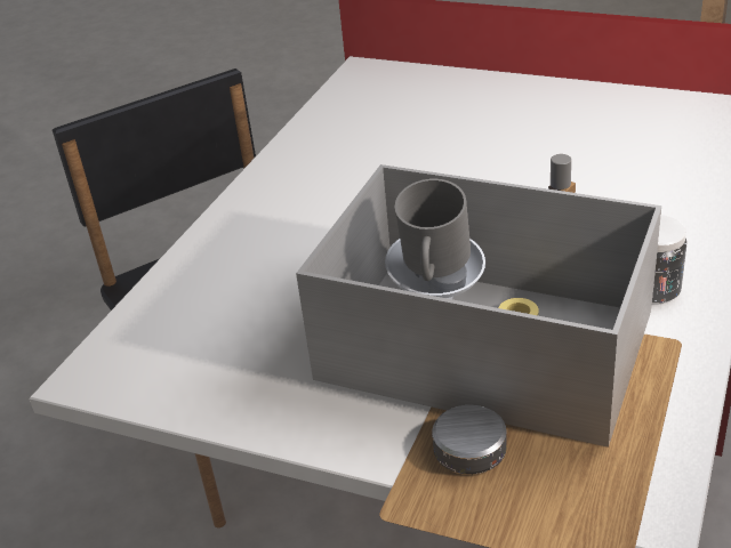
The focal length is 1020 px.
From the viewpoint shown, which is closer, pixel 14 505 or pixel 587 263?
pixel 587 263

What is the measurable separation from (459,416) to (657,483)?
23.3 centimetres

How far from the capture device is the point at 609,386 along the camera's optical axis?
111.1 centimetres

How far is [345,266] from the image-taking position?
4.339 feet

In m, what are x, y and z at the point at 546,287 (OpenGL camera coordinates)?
(0.249, -0.018, -1.390)

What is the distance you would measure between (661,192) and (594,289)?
312 mm

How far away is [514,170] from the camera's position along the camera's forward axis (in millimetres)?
1674

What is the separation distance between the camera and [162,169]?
224.3 centimetres

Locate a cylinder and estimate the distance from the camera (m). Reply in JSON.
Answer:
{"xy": [561, 171], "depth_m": 1.342}

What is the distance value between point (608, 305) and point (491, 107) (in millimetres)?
610

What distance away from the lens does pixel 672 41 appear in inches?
71.10

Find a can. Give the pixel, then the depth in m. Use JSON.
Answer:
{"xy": [470, 440], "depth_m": 1.146}

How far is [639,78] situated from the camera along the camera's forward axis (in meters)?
1.87

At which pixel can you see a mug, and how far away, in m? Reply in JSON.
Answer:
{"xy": [438, 242], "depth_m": 1.242}

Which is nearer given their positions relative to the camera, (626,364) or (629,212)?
(626,364)

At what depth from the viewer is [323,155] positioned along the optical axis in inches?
69.56

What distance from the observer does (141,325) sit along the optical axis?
4.680ft

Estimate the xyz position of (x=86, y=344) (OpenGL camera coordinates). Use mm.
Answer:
(-381, -96, -1404)

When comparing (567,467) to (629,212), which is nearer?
(567,467)

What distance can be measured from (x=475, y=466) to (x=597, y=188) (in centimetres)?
63.7
